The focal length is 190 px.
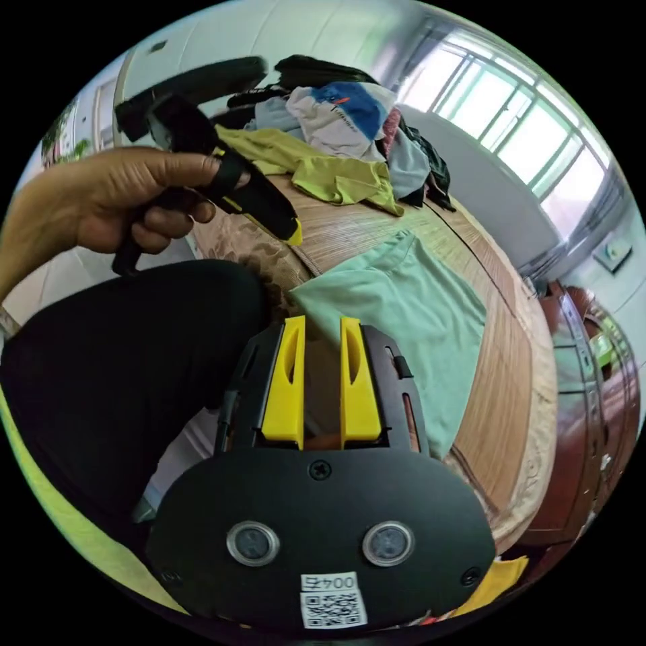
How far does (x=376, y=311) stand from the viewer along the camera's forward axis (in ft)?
0.876

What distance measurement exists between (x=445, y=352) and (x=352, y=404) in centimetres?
29.4

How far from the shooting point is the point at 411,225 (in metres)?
0.498

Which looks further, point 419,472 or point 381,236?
point 381,236

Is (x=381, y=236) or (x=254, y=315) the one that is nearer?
(x=254, y=315)

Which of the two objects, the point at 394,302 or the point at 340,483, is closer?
the point at 340,483

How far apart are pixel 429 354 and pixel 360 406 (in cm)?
25.4

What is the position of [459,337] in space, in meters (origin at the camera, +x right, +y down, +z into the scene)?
(0.276, 0.018, 0.315)

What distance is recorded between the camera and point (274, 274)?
27.4 centimetres

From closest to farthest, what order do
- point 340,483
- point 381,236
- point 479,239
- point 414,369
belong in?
point 340,483 < point 414,369 < point 381,236 < point 479,239

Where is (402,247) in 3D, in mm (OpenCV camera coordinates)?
(174, -171, 357)

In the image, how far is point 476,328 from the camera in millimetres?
352

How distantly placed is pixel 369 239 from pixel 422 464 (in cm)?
40.4

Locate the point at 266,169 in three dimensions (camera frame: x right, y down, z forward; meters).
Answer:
(-0.141, -0.410, 0.375)

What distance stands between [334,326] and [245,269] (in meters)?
0.159

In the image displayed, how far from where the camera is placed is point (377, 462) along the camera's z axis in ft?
0.150

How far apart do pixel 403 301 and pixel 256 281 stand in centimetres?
23.7

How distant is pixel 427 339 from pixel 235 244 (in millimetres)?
364

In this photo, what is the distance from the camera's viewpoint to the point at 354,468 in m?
0.045

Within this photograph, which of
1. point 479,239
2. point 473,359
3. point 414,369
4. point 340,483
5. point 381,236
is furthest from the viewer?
point 479,239

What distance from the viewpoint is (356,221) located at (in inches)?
15.27

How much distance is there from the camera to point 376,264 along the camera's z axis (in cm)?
30.8

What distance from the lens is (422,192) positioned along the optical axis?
571 mm
